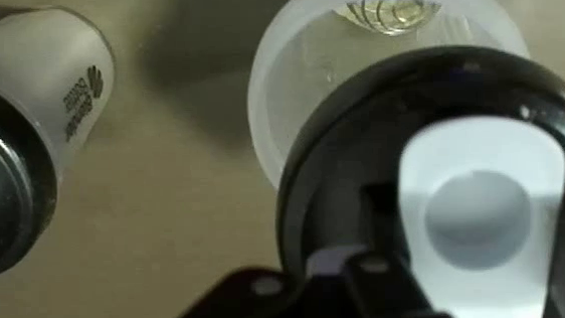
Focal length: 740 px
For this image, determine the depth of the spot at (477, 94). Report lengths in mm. ~163 mm
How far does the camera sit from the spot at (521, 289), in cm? ~16.0 cm
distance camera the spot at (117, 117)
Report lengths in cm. ~45.4 cm
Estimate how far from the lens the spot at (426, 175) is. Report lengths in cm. ~15.7 cm
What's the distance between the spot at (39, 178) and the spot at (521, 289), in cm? ~22.1 cm
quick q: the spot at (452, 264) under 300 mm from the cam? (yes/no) yes
